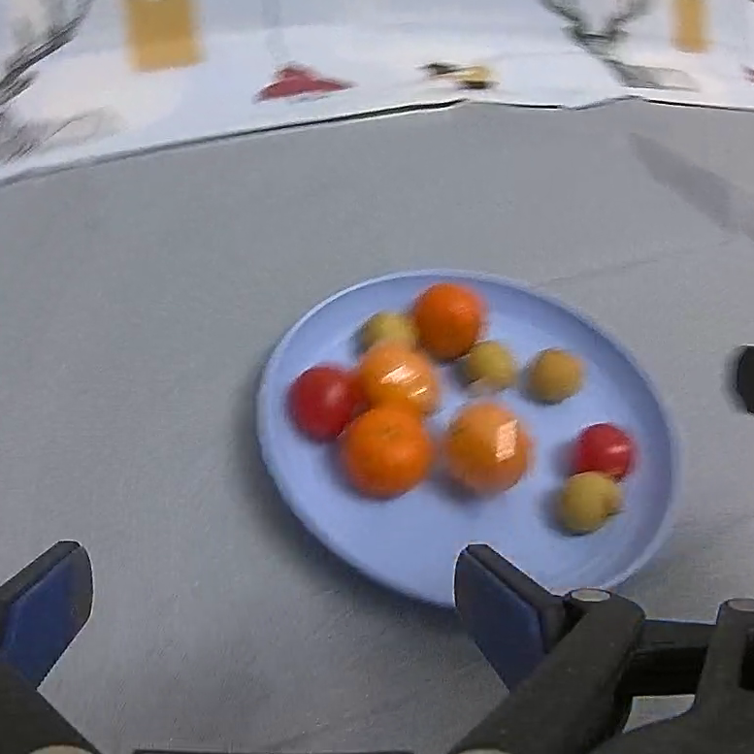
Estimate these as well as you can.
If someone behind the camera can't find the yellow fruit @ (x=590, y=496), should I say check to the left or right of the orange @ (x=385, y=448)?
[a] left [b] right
b
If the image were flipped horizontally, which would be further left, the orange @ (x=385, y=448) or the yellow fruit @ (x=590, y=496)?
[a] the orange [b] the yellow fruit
b
